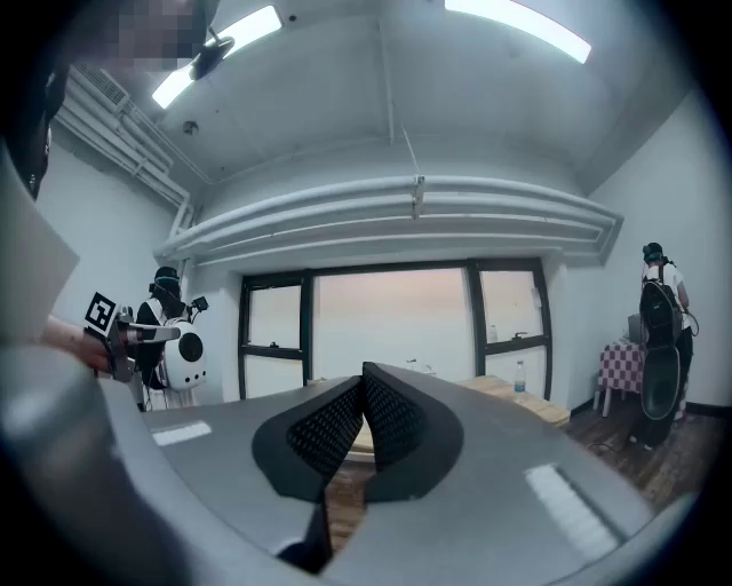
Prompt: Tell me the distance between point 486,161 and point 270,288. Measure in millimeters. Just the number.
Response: 2758

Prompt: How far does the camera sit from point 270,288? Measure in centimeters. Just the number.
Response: 184.3

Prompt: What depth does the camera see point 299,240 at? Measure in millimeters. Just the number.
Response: 1540

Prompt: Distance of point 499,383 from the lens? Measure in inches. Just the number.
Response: 36.1

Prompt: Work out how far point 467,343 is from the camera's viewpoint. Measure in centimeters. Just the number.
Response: 150.4

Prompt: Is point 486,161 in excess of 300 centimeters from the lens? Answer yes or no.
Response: No

